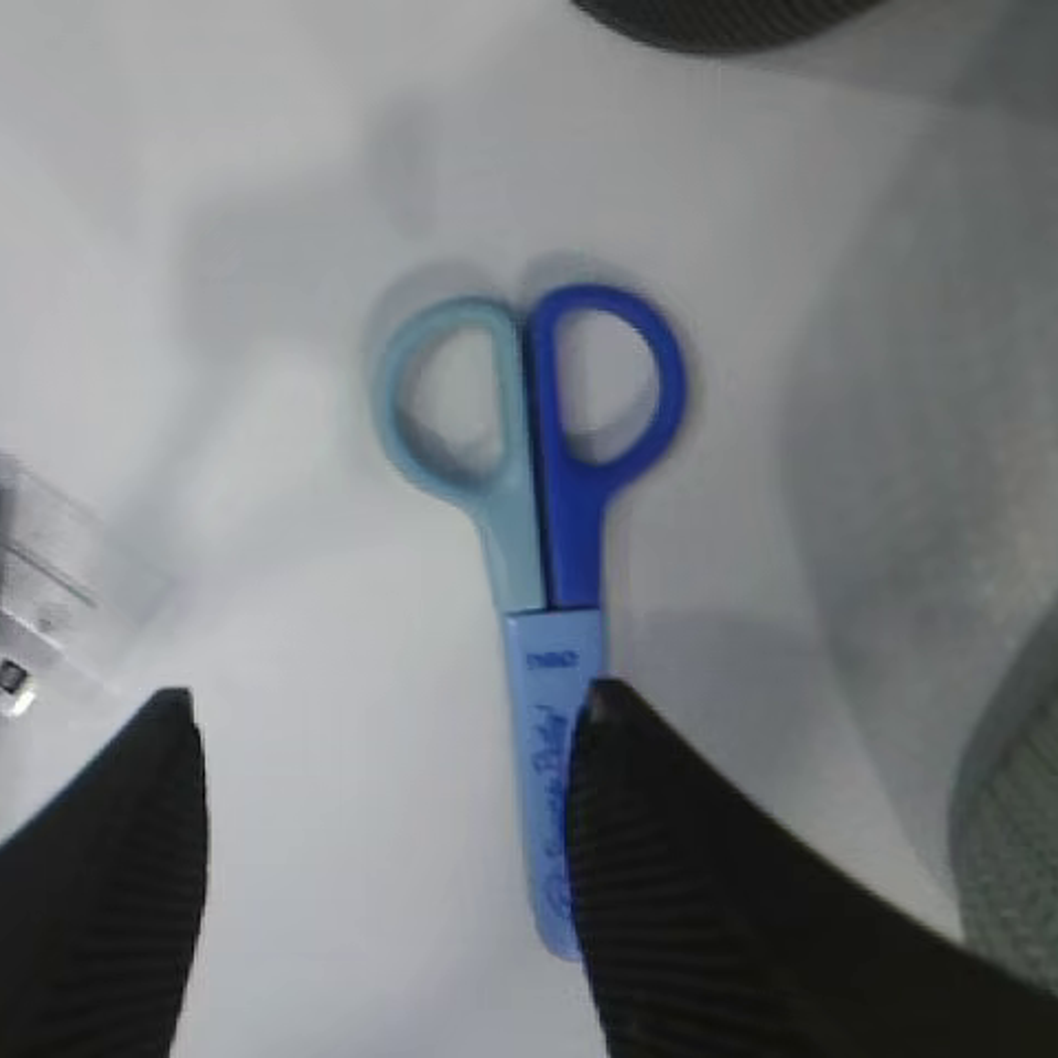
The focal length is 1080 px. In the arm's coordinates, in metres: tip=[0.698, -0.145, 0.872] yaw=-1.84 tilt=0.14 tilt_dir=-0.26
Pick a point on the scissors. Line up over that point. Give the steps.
Scissors: pixel (541, 505)
Spot straight below the gripper: (372, 517)
Offset right in the picture ≈ 0.029 m
Offset up in the picture ≈ 0.004 m
Picture right, in the arm's axes = (cos(yaw), sin(yaw)) = (cos(-1.84), sin(-1.84)) = (-0.266, -0.964)
Picture up, in the arm's axes = (-sin(yaw), cos(yaw)) = (0.964, -0.266)
Move = offset right * picture right + offset up * picture up = 0.029 * (-0.266, -0.964) + 0.004 * (0.964, -0.266) = (-0.004, -0.029) m
New position = tip + move = (0.698, -0.145) + (-0.004, -0.029) = (0.694, -0.174) m
Distance to move = sqrt((-0.004)^2 + (-0.029)^2) = 0.029 m
Already lined up (within 0.02 m)? 0.029 >= 0.02, so no
